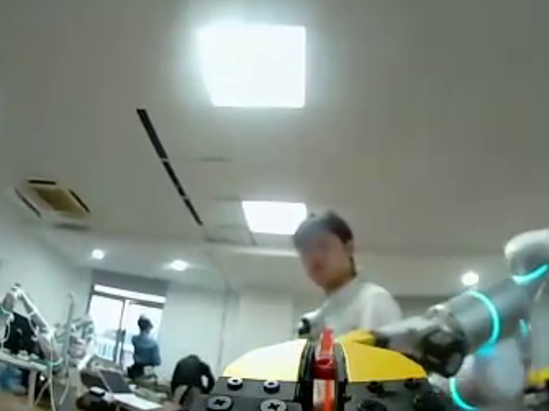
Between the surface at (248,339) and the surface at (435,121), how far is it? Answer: Around 3.93 m.
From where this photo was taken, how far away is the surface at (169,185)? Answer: Around 3.08 m.
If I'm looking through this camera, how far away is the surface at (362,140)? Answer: Around 2.29 m.
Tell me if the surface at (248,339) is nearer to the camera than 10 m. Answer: Yes.
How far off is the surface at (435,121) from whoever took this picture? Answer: Around 2.04 m.
